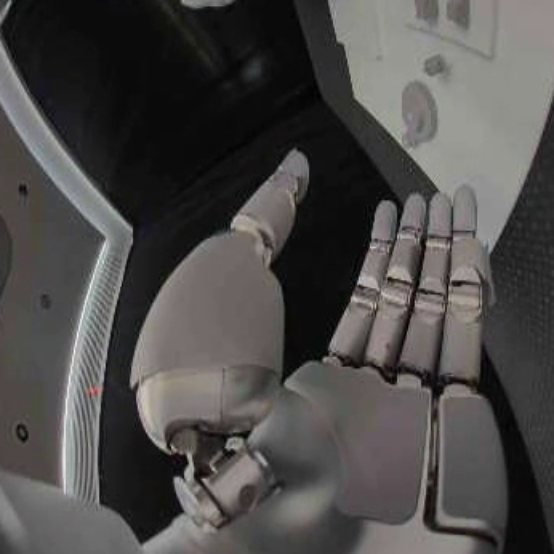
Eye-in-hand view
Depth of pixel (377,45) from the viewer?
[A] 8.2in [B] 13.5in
A
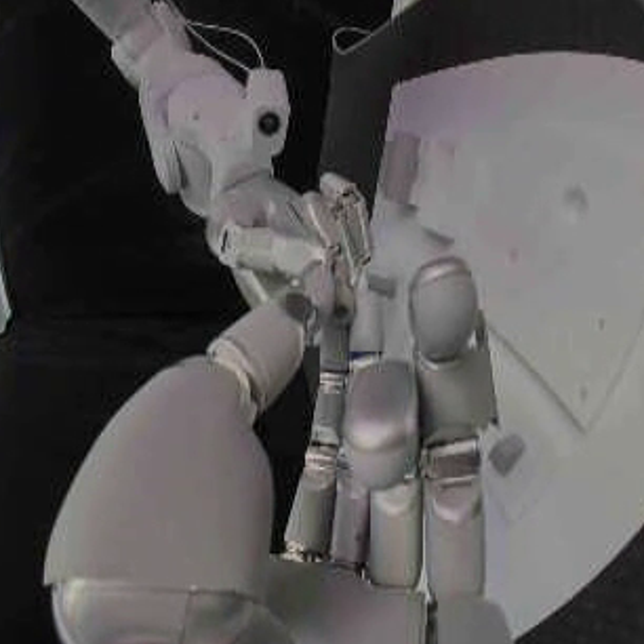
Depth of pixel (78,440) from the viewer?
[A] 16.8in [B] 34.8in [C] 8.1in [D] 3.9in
B
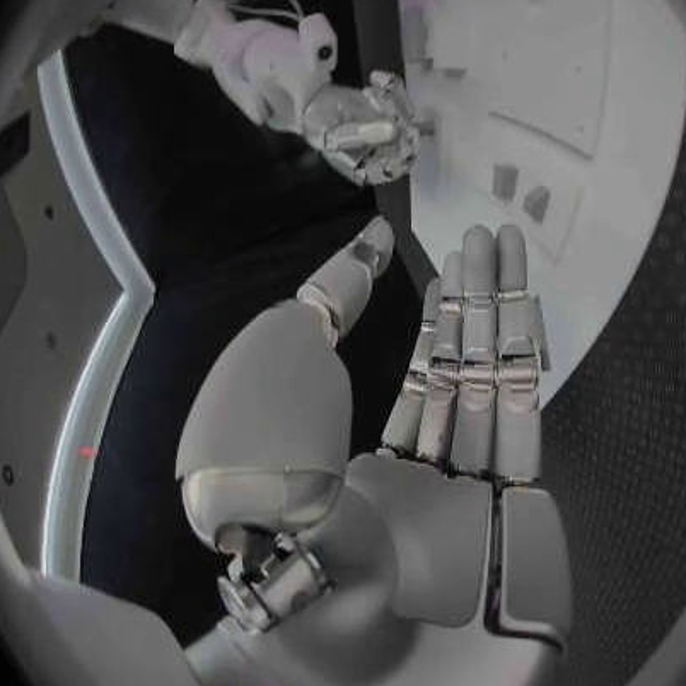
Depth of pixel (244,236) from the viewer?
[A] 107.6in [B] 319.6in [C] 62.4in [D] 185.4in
C
